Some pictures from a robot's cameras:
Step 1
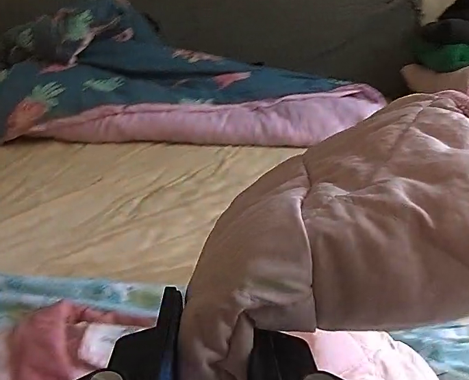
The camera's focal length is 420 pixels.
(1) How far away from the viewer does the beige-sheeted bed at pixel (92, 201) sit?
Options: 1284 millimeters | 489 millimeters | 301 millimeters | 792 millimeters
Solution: 792 millimeters
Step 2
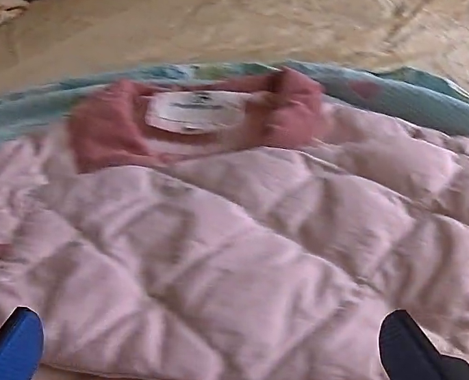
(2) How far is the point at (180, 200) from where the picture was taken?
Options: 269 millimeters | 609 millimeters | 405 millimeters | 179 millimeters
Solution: 269 millimeters
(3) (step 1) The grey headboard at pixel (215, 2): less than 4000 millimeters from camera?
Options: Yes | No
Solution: Yes
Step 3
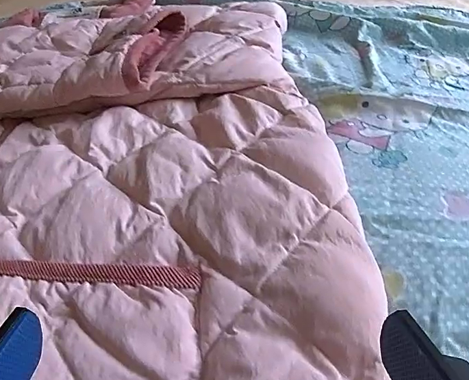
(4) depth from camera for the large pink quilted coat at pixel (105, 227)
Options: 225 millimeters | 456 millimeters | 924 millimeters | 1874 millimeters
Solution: 225 millimeters
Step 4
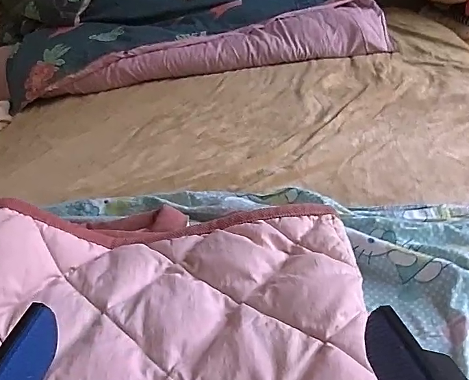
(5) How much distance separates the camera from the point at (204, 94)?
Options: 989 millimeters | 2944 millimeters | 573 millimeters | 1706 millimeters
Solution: 989 millimeters
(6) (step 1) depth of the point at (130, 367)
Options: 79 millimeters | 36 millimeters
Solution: 79 millimeters
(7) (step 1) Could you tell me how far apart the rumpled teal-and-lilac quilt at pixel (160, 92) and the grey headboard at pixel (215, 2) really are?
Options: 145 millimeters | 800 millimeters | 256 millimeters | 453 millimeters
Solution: 800 millimeters
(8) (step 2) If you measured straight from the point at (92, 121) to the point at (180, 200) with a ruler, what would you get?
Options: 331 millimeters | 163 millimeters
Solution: 163 millimeters
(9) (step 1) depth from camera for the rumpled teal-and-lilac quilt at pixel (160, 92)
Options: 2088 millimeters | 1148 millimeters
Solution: 1148 millimeters
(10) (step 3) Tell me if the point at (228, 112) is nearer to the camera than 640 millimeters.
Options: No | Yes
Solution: Yes
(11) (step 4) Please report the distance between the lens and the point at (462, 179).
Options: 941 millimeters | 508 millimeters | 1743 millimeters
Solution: 508 millimeters
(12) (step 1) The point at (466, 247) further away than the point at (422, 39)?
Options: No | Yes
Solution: No
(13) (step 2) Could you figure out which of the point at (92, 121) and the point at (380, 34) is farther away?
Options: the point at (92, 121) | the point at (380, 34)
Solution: the point at (380, 34)
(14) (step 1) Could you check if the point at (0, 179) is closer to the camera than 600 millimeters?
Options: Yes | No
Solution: No
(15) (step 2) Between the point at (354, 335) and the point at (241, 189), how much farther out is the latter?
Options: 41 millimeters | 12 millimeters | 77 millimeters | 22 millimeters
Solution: 77 millimeters
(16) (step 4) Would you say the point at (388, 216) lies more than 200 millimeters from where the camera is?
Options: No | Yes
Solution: Yes
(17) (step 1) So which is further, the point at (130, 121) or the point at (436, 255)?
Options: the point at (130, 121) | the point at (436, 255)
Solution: the point at (130, 121)
